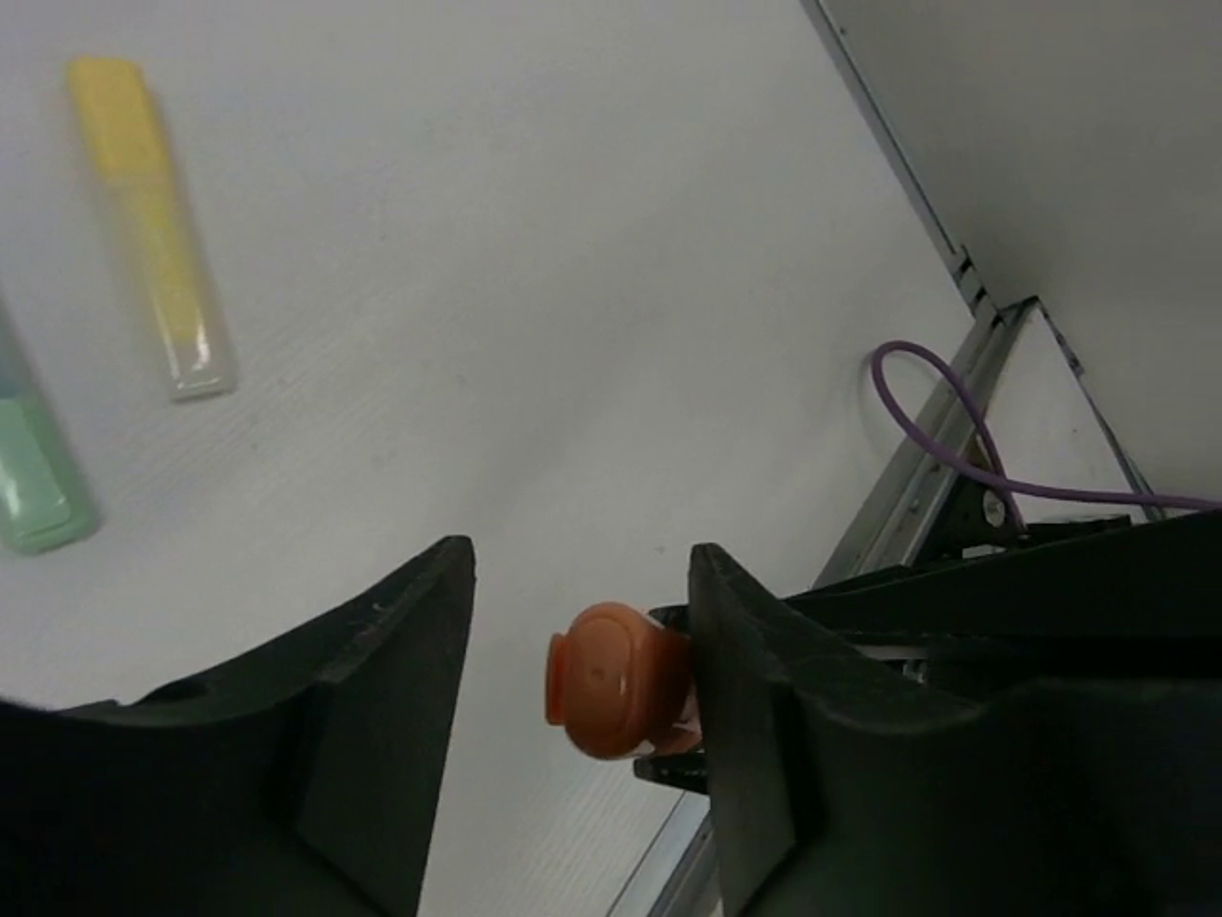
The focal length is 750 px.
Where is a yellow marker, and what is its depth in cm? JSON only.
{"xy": [117, 109], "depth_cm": 24.8}
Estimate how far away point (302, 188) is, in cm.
29.8
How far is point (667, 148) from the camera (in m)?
0.421
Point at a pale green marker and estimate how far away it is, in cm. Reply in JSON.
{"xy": [48, 511], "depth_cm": 22.2}
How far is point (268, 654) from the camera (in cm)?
8.9
